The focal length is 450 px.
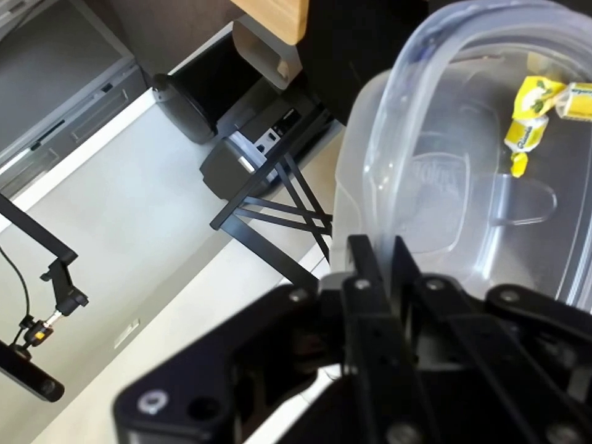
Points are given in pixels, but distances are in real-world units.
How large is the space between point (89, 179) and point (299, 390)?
2.00m

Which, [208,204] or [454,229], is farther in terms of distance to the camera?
[208,204]

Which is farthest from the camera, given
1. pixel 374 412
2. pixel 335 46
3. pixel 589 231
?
pixel 335 46

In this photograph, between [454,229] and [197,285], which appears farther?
[197,285]

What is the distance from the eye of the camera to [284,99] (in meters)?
1.78

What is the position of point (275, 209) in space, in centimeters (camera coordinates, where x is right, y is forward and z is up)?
(-5.5, 123.4, 3.3)

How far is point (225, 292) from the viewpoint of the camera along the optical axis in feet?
5.63

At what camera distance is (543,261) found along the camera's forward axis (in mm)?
209

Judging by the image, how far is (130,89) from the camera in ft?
11.38

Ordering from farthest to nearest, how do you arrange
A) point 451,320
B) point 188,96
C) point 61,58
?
point 61,58
point 188,96
point 451,320

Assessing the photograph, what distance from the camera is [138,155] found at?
198.0 centimetres

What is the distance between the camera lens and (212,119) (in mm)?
1694

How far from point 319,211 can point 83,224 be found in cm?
121.1

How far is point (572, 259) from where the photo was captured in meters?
0.20

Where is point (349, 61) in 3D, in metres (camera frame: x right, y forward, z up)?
(0.114, 0.961, 0.341)

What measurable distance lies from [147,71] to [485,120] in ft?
11.53

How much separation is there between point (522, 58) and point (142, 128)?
1.96 meters

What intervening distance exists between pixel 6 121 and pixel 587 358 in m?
3.71

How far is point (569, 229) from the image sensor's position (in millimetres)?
203

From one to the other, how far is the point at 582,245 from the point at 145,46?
328.3cm

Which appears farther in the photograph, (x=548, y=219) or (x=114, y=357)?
(x=114, y=357)

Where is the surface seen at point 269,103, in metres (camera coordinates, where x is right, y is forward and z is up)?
(-0.103, 1.779, 0.467)

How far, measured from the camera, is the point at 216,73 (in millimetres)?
1683
